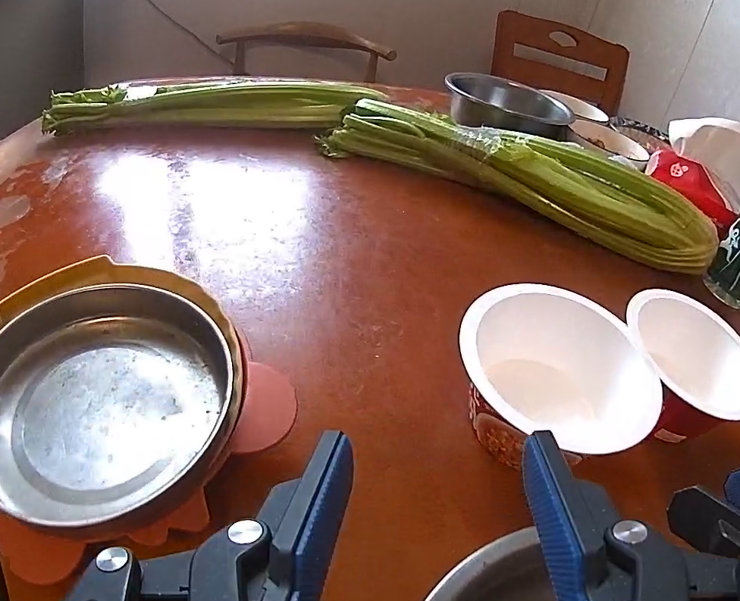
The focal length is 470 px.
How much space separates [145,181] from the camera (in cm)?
38.2

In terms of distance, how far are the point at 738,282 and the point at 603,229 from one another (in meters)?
0.152

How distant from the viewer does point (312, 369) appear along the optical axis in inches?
10.09

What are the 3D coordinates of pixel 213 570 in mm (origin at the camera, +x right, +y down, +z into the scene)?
(-29, 46, 68)

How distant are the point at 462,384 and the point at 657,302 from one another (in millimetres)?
143

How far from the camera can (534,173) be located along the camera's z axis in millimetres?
388

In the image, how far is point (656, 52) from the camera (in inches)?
37.64

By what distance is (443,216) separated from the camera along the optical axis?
39.6 centimetres

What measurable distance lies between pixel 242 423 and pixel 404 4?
4.289 feet

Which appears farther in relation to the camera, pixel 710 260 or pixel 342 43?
pixel 342 43

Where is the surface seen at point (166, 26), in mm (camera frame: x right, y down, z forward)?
(-598, -757, 1051)

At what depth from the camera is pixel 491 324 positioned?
238mm

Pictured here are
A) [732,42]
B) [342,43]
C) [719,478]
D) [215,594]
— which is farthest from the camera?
[342,43]

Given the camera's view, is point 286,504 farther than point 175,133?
No

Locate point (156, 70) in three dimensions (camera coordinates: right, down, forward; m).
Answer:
(-0.638, -0.657, 1.128)

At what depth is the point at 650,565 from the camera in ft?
0.192

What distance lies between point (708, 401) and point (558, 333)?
0.128m

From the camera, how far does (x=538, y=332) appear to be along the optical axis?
0.257 meters

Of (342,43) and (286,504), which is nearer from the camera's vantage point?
(286,504)

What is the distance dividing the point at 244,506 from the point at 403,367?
4.72 inches

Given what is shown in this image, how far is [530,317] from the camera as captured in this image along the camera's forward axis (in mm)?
251

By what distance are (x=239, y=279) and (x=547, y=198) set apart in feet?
0.909

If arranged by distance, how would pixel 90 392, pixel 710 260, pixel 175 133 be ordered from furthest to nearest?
pixel 175 133, pixel 710 260, pixel 90 392
